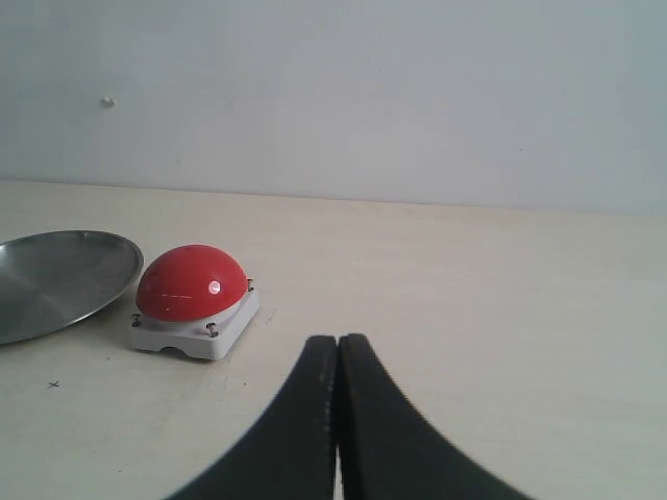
**Question:** From this vantage point, how far off is the red button near (192, 283)?
A) 22.9 cm
B) 40.6 cm
C) 72.2 cm
**Answer:** B

**Question:** In terms of distance from the camera, by what margin does the surface at (150, 231) exceed the surface at (639, 272)?
A) 10.4 cm
B) 2.7 cm
C) 1.4 cm
D) 5.3 cm
**Answer:** A

**Question:** Not the pixel distance, the real one: how far is the red button near (192, 283) from the plate near (63, 276)?
A) 156.7 cm
B) 41.4 cm
C) 21.3 cm
D) 80.5 cm
**Answer:** C

